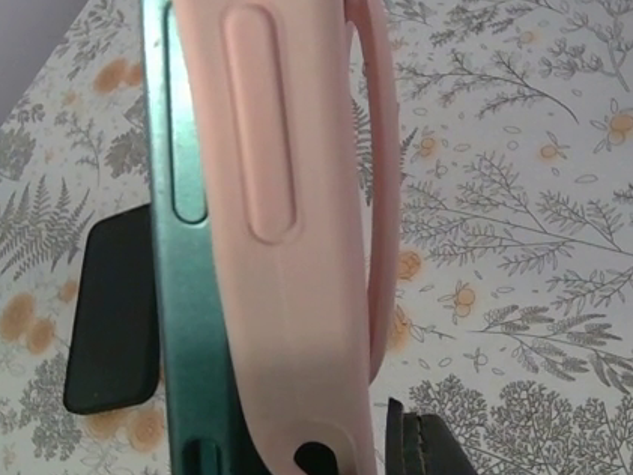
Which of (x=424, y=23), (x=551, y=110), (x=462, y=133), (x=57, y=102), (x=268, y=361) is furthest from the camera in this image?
(x=57, y=102)

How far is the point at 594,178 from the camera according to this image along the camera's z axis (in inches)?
13.54

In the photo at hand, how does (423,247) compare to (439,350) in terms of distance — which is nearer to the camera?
(439,350)

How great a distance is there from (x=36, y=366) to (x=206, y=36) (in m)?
0.52

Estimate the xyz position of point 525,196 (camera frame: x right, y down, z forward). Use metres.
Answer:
(0.119, -0.024, 0.360)

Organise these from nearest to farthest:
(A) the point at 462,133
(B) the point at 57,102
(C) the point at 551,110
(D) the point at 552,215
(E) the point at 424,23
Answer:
1. (D) the point at 552,215
2. (C) the point at 551,110
3. (A) the point at 462,133
4. (E) the point at 424,23
5. (B) the point at 57,102

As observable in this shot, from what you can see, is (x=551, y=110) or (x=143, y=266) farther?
(x=143, y=266)

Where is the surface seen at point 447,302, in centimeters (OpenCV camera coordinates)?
(7.4, 3.6, 35.8)

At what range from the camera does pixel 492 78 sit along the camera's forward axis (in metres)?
0.41

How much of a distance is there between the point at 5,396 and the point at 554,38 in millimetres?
473

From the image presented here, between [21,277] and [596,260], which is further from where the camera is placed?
[21,277]

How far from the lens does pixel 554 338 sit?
1.051ft

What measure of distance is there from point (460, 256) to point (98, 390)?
0.853 ft

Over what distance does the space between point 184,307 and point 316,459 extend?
0.070 feet

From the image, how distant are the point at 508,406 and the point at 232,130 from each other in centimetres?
30.3

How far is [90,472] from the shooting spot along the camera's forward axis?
1.430 ft

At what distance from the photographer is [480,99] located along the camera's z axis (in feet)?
1.32

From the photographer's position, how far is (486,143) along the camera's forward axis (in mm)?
388

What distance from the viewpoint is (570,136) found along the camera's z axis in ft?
1.19

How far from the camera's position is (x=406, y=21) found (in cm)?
46.6

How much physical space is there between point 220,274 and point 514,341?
0.994 ft

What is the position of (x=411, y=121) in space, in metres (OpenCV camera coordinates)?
(0.063, -0.077, 0.425)

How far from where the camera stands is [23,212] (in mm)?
601
